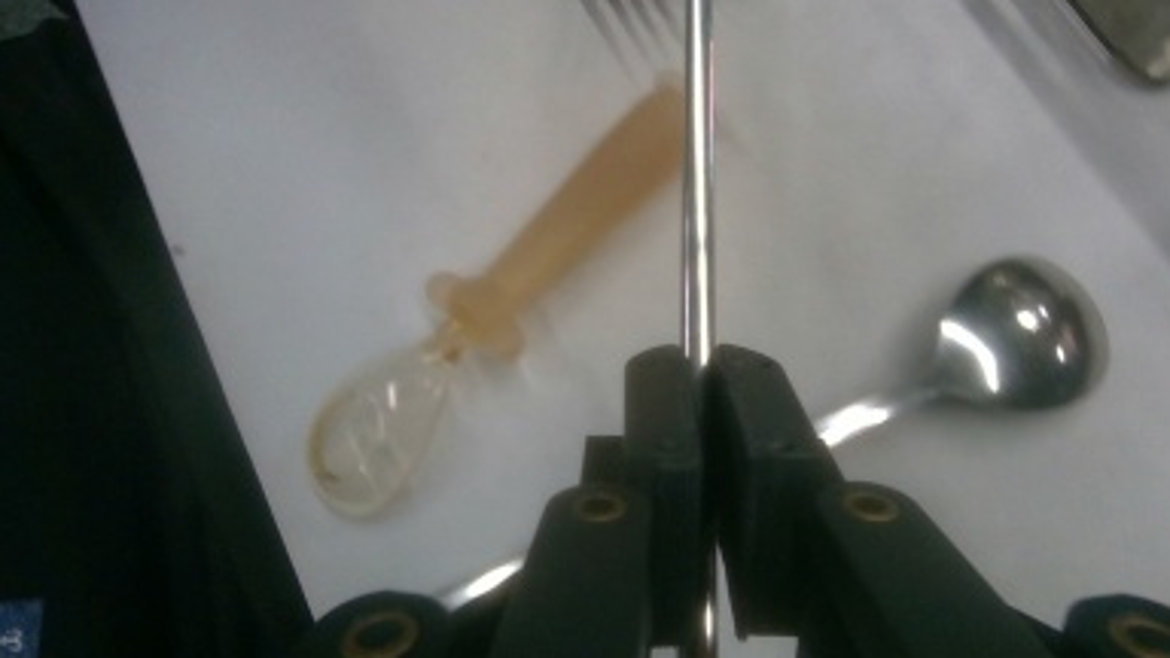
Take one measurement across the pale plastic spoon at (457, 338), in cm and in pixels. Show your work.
Physical size ≈ 12.5 cm
Edges: (322, 496), (674, 87)
Size in the image = √((674 - 322)² + (496 - 87)²) = 540 px
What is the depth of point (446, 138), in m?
0.174
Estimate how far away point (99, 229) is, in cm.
21.5
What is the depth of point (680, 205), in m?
0.169
